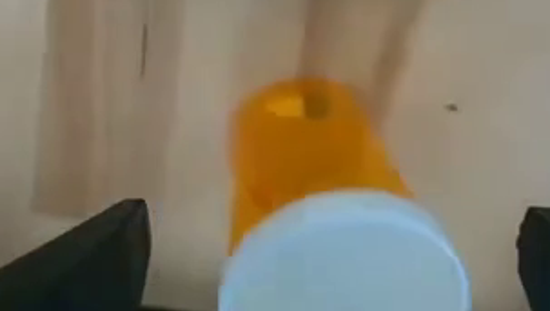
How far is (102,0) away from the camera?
0.475ft

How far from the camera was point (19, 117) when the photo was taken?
158 mm

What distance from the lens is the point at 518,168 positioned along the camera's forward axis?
186 millimetres

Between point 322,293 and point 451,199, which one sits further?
point 451,199

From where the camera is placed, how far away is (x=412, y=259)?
122 millimetres

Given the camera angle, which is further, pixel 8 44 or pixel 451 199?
pixel 451 199

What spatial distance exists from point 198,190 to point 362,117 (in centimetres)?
5.3

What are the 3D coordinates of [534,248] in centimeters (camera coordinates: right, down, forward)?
(4.4, 1.6, 10.0)

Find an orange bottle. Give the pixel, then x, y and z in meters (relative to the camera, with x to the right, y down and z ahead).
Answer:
(320, 228), at (0.009, 0.014, 0.116)

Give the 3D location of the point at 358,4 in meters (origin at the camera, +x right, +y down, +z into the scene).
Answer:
(0.022, -0.040, 0.152)

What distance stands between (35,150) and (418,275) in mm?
108

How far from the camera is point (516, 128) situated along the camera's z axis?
178 millimetres

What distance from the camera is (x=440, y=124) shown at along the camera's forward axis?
174 mm

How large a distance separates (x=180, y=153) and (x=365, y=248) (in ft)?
0.23

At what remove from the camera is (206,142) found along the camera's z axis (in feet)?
0.55

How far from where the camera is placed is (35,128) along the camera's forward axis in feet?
0.53

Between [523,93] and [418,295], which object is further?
[523,93]

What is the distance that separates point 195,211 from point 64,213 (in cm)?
3.8
